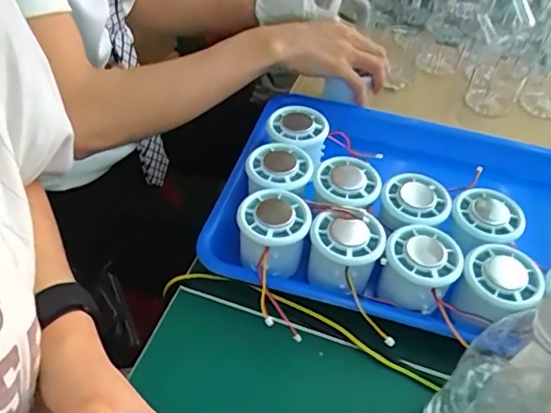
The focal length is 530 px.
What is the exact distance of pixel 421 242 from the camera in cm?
40.0

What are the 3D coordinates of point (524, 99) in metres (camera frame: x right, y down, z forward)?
(0.289, -0.124, 0.620)

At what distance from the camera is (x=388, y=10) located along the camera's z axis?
0.72 metres

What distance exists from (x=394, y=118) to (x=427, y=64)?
0.14m

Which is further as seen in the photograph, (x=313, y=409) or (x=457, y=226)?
(x=457, y=226)

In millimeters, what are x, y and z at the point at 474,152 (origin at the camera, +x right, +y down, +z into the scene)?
(197, -54, 529)

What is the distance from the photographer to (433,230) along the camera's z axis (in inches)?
15.86

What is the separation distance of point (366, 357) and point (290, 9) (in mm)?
422

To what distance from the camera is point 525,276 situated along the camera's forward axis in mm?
384

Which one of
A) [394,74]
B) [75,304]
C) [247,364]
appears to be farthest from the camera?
[394,74]

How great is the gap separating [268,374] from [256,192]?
0.14 meters

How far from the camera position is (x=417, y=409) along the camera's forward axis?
0.37 m

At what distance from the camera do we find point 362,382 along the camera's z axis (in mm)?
384

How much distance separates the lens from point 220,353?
40.6cm

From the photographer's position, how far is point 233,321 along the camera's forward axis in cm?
41.8

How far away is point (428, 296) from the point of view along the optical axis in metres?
0.39

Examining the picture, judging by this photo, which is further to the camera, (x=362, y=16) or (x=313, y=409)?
(x=362, y=16)

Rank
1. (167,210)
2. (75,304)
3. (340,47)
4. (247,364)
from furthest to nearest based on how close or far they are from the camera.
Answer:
(167,210) > (340,47) > (247,364) > (75,304)

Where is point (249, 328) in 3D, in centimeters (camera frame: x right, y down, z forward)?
(-2.0, 9.4, 41.4)

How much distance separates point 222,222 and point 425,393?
0.20 m

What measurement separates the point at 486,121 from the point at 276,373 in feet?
1.32

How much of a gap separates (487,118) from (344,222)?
0.31m

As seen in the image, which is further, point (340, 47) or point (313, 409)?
point (340, 47)
